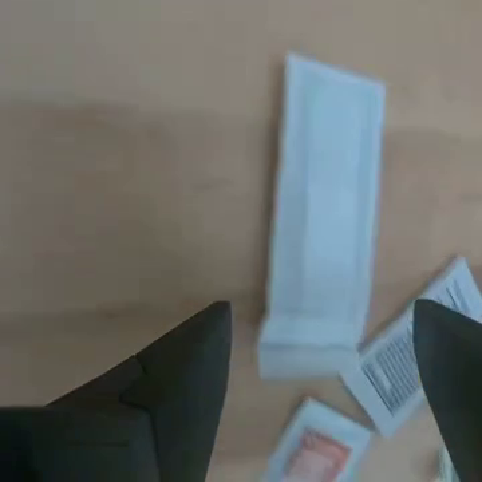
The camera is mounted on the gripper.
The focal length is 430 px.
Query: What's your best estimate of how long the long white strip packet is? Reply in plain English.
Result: Around 8.8cm, longest side.
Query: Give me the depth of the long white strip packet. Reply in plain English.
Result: Close to 12.3cm.
